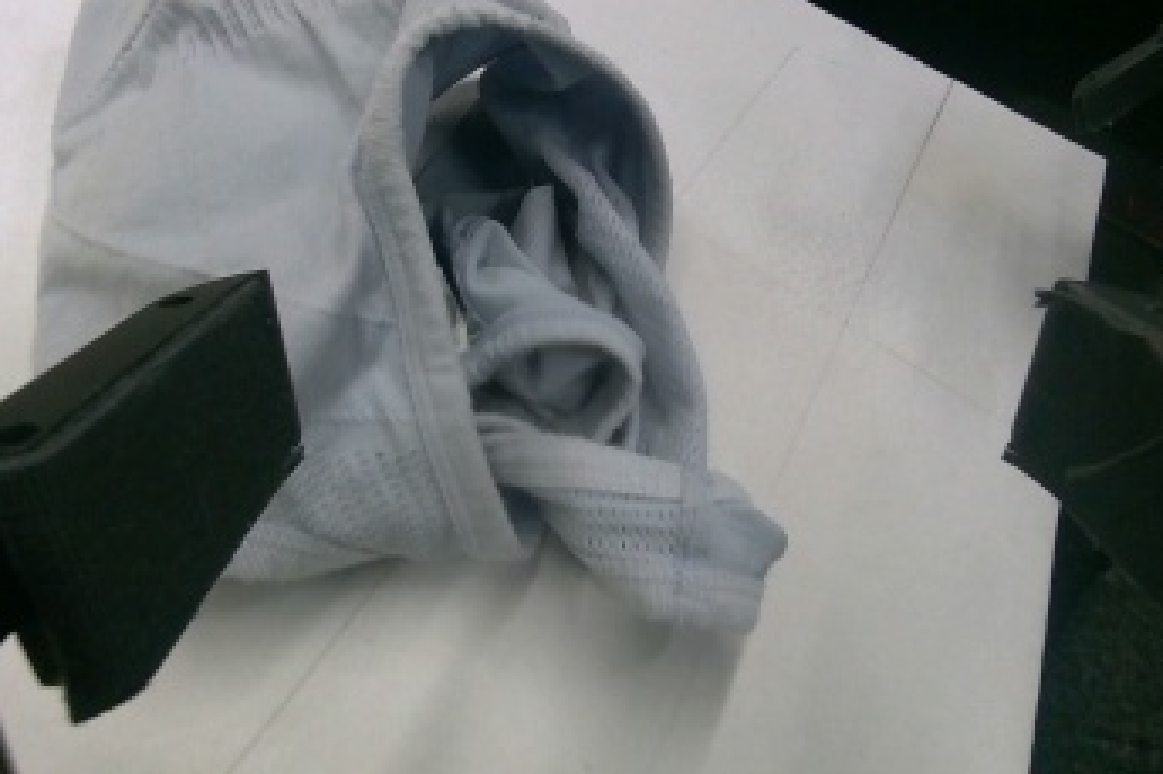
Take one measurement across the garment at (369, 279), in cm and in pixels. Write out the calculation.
Physical size ≈ 18.3 cm
Endpoints: (41, 246), (676, 311)
Apparent size = √((676 − 41)² + (311 − 246)²) = 638 px
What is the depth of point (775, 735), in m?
0.216
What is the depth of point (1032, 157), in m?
0.433
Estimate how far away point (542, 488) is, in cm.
19.3
